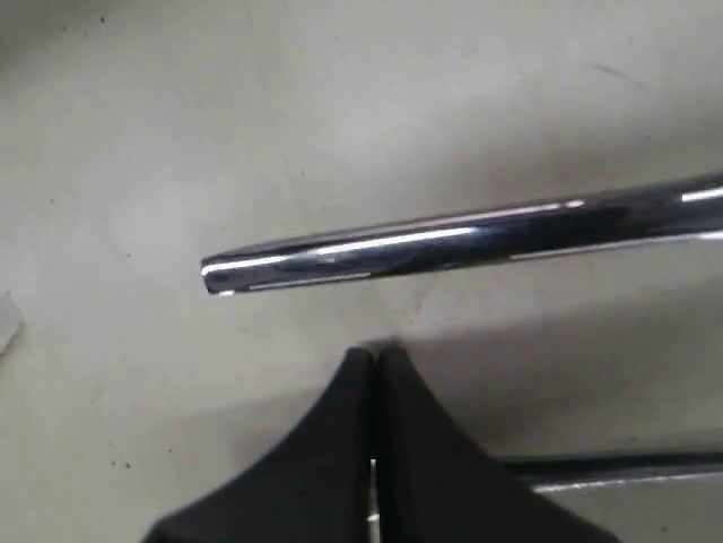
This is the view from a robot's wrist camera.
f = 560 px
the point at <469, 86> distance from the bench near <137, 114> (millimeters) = 78
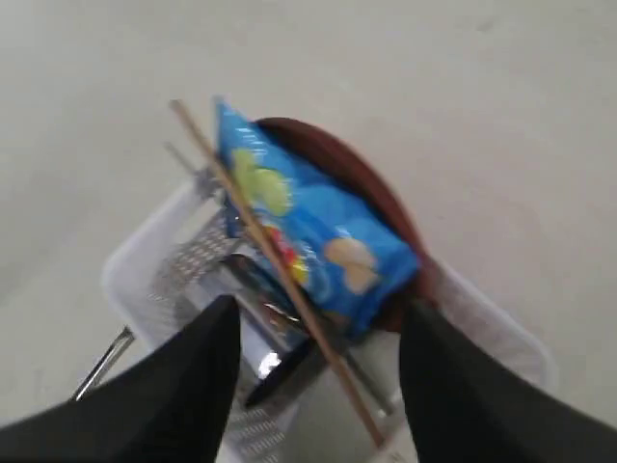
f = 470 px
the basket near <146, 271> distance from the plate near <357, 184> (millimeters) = 158
